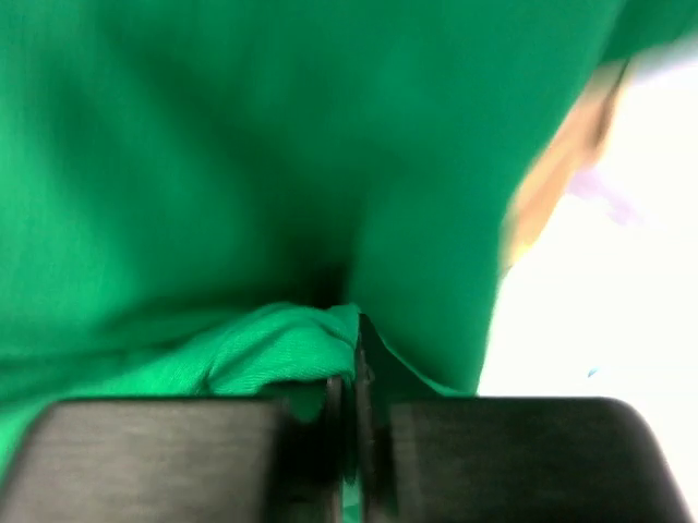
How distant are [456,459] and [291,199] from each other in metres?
0.122

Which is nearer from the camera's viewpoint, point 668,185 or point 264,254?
point 264,254

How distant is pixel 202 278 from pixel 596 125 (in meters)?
0.561

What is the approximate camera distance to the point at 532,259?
71.1cm

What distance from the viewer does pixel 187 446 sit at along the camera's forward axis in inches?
1.23

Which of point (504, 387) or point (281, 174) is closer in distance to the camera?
point (281, 174)

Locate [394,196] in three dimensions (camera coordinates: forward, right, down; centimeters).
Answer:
(15.3, 1.5, -2.5)

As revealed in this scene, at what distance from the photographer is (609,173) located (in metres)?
0.731

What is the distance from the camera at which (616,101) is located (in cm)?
50.6

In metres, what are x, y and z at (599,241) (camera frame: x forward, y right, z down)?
(0.732, 0.425, -0.043)

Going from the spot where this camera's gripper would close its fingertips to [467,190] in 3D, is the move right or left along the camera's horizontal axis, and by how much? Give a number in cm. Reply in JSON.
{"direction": "right", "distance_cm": 4.4}

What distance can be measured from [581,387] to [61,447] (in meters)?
0.645

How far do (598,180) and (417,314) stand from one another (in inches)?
29.34

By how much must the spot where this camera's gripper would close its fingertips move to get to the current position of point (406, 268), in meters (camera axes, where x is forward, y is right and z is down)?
(0.007, 0.021, -0.019)

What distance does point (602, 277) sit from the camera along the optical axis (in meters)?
0.683

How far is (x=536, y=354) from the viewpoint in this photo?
0.600 m

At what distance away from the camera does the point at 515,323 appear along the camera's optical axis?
63.4cm

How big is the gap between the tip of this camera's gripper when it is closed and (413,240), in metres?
0.038

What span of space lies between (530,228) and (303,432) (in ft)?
2.206

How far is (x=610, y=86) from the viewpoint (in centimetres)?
49.8

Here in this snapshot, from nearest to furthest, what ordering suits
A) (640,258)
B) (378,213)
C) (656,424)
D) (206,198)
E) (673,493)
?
(673,493) < (206,198) < (378,213) < (656,424) < (640,258)

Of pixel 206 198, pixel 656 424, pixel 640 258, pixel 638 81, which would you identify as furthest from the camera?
pixel 640 258

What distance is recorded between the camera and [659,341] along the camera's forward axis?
0.606 m

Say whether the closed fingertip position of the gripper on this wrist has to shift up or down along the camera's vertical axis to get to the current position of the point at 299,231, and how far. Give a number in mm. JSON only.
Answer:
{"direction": "up", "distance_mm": 31}

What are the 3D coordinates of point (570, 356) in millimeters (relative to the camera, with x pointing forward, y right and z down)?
(596, 306, 127)

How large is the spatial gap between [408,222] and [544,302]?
575mm

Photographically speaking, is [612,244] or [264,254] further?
[612,244]
